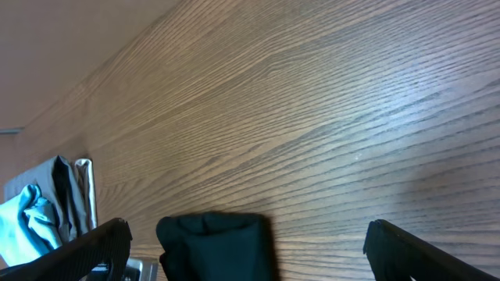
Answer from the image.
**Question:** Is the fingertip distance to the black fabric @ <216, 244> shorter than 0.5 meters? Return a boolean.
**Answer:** True

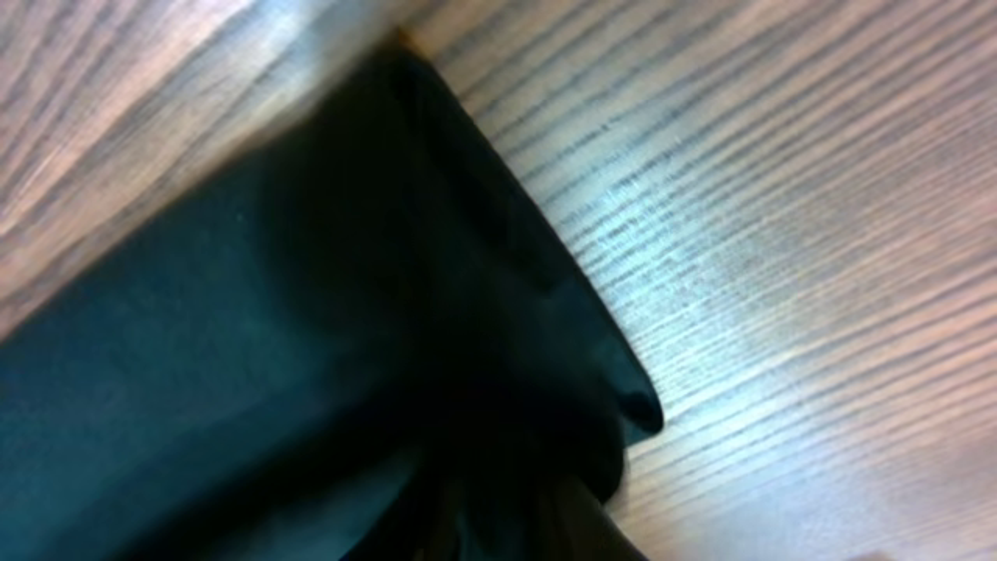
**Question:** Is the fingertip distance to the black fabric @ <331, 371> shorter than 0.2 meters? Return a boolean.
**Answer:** True

